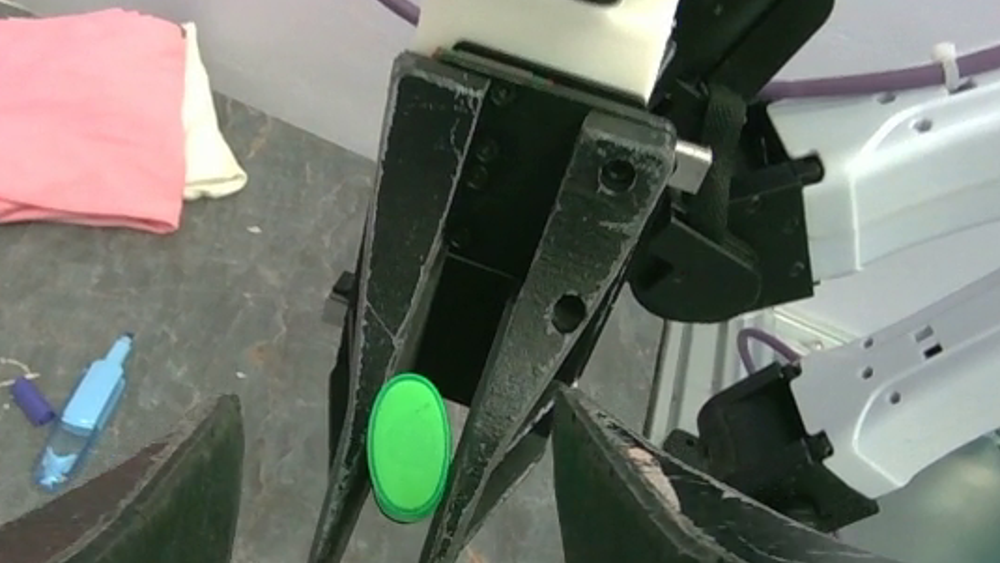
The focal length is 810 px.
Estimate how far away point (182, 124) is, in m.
0.648
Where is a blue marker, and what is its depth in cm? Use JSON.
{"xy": [94, 399], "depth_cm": 47.2}
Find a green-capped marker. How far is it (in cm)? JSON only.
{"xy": [408, 434], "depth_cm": 15.0}
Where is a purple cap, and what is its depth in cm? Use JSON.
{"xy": [28, 397], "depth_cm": 46.7}
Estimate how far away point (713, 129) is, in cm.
26.0
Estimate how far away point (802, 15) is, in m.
0.244
